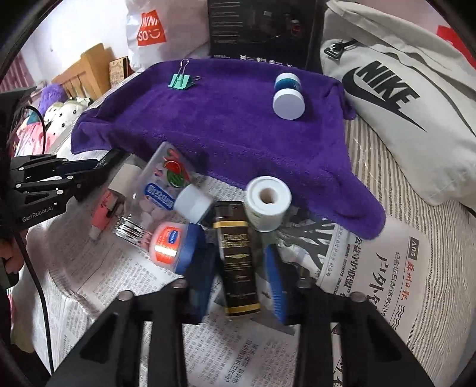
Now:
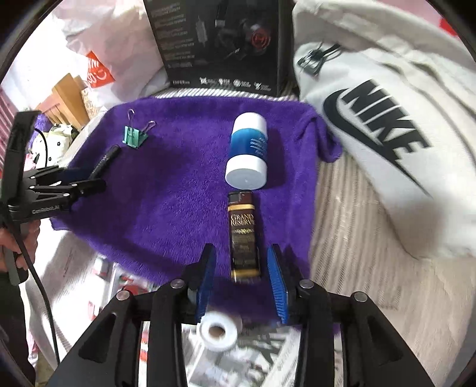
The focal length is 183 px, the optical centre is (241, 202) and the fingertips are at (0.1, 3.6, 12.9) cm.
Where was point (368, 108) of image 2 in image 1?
[375, 77]
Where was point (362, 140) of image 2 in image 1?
[371, 101]
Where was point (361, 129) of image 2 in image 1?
[371, 92]
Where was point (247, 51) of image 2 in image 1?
[286, 38]
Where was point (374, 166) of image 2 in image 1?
[381, 117]
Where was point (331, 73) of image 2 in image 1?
[349, 58]
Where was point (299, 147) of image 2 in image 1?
[326, 102]
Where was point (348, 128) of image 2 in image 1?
[361, 93]
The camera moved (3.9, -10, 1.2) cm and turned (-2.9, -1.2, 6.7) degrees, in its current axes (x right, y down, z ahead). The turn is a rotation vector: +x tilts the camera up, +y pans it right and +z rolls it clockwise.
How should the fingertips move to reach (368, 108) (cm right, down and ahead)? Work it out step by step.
Same point in image 1: (375, 77)
Lens distortion: too large to triangulate
Depth: about 12.0 cm
Right of the camera: about 11.5 cm
Down from the camera: about -8.6 cm
Offset = (right, down, depth) - fingertips = (11.5, -8.6, 12.0) - (0.1, 3.6, 12.9) = (11.4, -12.2, -0.9) cm
If I closed now, would that point be between the fingertips? no
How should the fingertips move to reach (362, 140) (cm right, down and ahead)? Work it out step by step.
Same point in image 1: (371, 101)
Lens distortion: too large to triangulate
Depth: about 14.2 cm
Right of the camera: about 11.7 cm
Down from the camera: about -6.0 cm
Offset = (right, down, depth) - fingertips = (11.7, -6.0, 14.2) - (0.1, 3.6, 12.9) = (11.6, -9.6, 1.3) cm
If I closed now, would that point be between the fingertips? no
